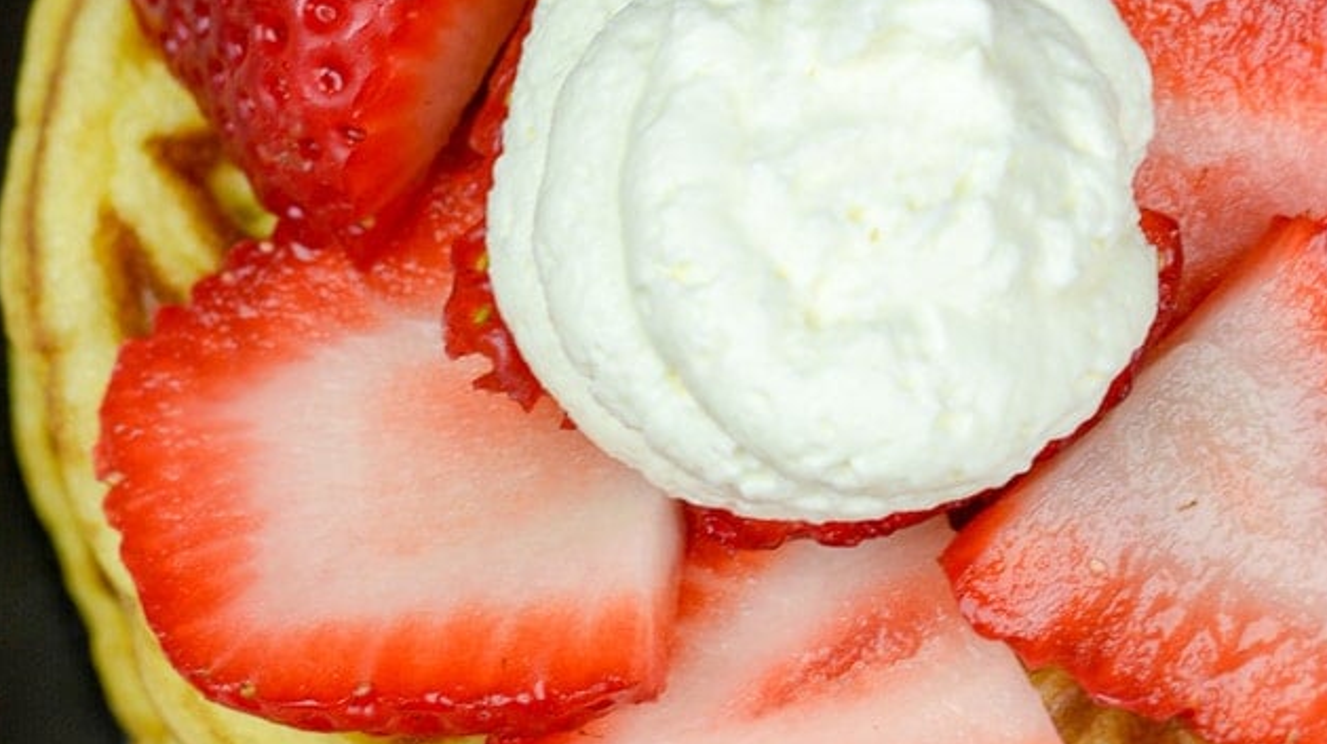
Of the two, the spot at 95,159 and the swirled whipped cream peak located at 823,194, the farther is the spot at 95,159.
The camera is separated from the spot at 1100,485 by 0.184 metres.
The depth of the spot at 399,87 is 0.187 metres.
